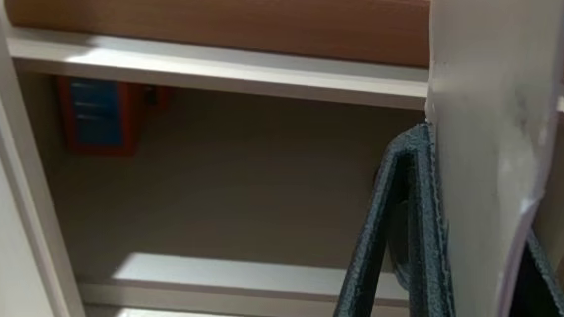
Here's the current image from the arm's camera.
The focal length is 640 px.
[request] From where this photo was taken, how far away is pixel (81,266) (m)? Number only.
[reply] 0.980
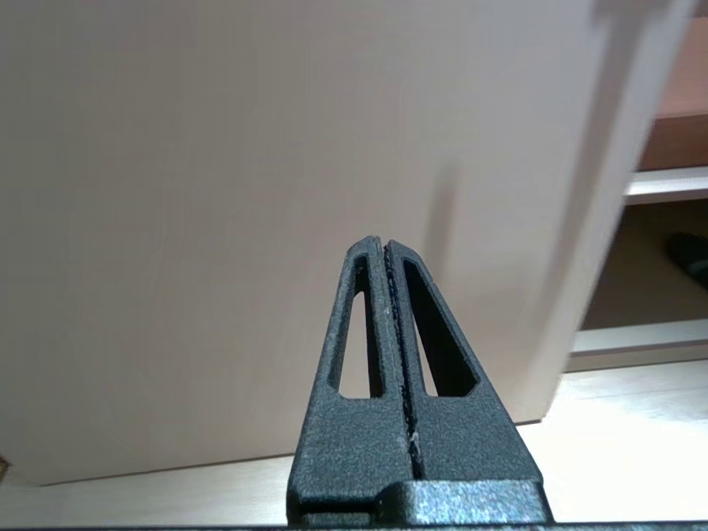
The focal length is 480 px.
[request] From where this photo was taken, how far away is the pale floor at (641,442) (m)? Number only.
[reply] 0.862
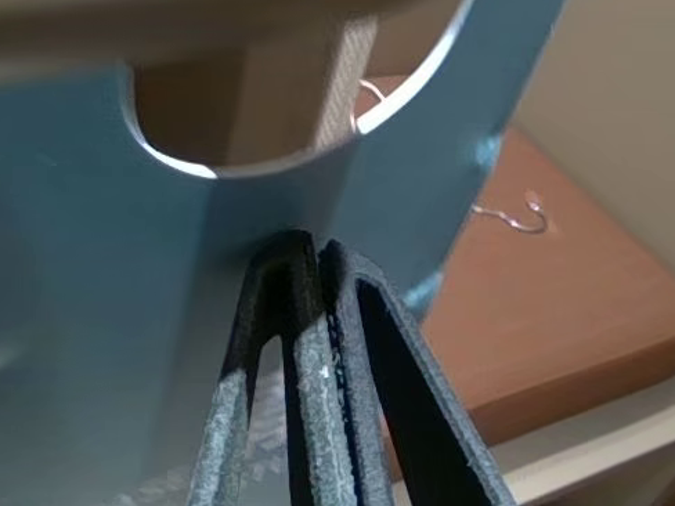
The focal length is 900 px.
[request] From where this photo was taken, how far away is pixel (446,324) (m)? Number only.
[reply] 0.784
